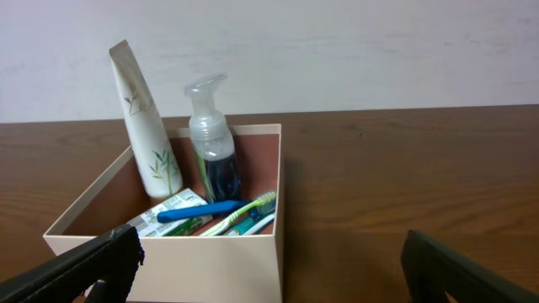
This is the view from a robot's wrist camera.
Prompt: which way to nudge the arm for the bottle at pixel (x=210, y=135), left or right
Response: Left

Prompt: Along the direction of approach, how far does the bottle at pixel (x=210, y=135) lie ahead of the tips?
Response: Roughly 20.0cm

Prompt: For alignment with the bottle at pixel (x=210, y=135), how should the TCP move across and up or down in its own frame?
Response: 6.1cm to the left, 3.5cm down

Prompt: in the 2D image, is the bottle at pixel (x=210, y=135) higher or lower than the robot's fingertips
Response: Higher

